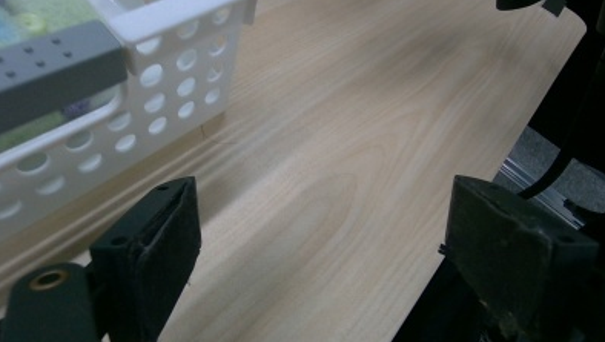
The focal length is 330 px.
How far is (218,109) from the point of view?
173 mm

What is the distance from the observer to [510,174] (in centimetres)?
118.8

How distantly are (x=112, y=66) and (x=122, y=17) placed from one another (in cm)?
1.3

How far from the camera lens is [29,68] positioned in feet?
0.235

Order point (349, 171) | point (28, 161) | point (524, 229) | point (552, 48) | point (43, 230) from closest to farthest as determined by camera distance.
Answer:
point (524, 229) → point (28, 161) → point (43, 230) → point (349, 171) → point (552, 48)

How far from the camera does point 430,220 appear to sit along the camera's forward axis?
0.600ft

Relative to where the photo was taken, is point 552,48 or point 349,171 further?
point 552,48

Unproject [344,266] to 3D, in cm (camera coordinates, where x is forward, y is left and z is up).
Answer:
(15.6, -2.0, -4.4)

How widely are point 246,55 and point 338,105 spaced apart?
66 mm

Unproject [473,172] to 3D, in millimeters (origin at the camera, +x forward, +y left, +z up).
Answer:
(211, -108, -1)

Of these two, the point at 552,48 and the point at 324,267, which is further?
the point at 552,48

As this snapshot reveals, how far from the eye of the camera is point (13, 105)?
0.072 meters

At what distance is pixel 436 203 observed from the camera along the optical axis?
19.0cm

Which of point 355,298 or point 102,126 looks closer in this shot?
point 102,126

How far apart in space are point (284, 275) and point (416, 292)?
0.213 feet

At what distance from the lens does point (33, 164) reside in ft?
0.353

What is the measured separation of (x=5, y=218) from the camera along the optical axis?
0.114 metres

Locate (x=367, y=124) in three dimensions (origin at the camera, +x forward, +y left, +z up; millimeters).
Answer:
(208, -41, 29)

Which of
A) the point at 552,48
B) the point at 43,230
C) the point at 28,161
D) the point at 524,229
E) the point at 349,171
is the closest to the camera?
the point at 524,229

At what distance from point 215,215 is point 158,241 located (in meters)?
0.082

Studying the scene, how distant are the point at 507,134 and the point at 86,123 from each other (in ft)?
0.839

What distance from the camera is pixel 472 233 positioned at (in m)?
0.084

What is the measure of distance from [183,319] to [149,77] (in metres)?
0.092
